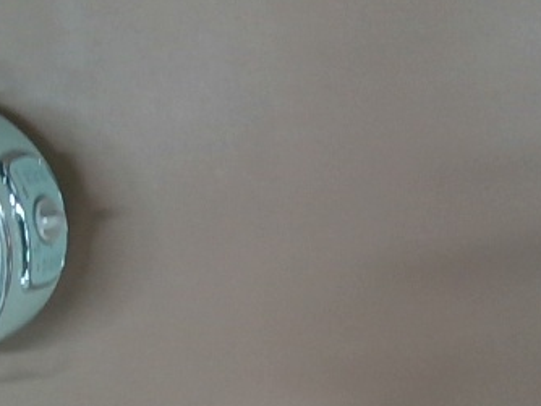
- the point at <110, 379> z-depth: 0.68 meters
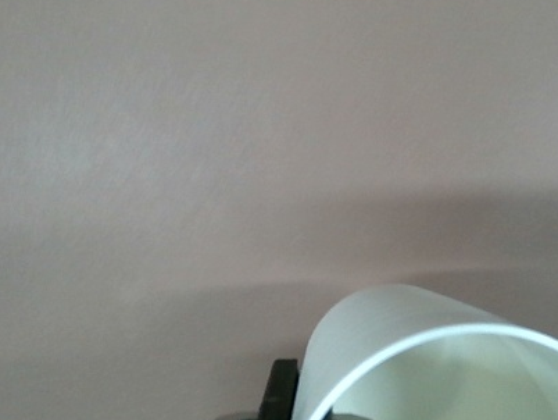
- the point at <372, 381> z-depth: 0.22 meters
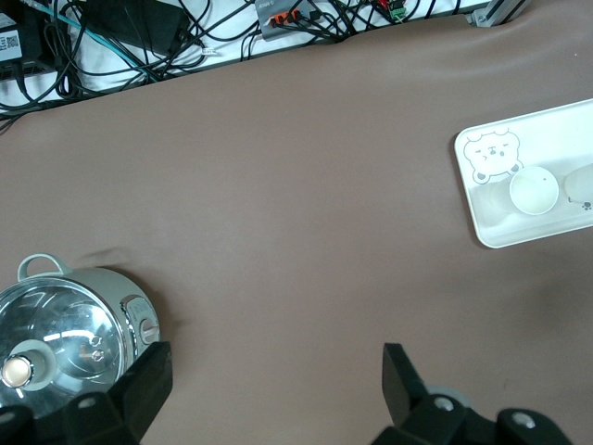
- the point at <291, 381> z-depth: 0.65 meters
